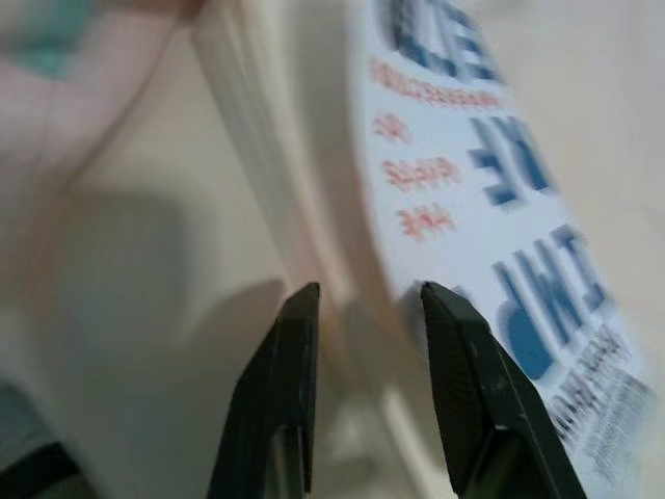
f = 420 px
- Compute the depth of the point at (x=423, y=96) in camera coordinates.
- 148 mm
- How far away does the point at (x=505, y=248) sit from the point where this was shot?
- 147 mm
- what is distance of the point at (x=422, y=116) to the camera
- 141 mm
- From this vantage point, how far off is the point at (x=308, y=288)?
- 97 mm
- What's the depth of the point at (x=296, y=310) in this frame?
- 90 mm
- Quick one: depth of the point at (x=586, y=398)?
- 138 mm
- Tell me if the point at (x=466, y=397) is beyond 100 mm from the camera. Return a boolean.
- False
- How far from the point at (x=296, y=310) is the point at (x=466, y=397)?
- 37 mm
